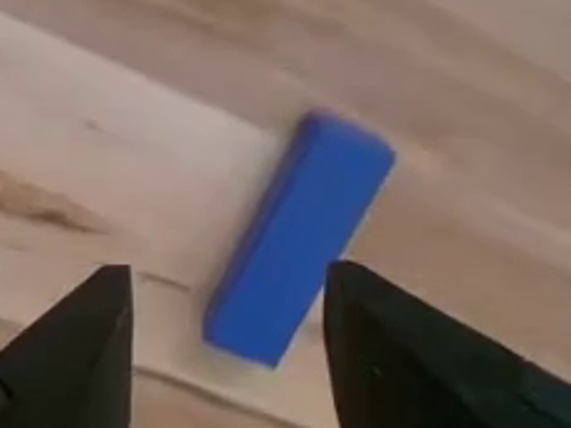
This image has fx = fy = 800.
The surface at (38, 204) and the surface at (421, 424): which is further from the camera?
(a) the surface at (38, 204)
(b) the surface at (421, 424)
a
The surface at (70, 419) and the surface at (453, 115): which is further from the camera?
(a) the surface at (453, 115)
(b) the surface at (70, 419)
a
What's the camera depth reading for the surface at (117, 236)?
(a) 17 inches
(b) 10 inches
b
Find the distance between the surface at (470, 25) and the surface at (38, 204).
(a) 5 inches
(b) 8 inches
a
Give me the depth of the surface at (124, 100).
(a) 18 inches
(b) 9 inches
b
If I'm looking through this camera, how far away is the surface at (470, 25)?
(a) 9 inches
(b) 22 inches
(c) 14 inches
a
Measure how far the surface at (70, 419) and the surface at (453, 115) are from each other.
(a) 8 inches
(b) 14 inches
a
